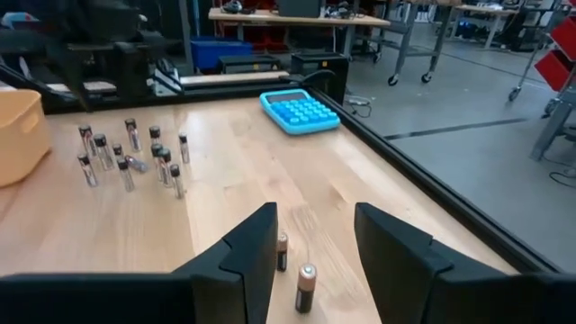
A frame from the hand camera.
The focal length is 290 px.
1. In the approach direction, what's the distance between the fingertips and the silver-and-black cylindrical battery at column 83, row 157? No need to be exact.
Approx. 229 mm
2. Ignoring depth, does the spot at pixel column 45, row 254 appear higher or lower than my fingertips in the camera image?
Lower
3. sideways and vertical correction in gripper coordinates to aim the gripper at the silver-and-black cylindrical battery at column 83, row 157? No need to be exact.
256 mm to the left, 59 mm down
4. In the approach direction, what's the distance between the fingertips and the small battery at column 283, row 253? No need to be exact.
Approx. 121 mm
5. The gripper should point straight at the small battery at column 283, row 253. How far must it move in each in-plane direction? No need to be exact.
16 mm to the left, 112 mm down
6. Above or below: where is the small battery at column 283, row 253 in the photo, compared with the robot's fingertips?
Below
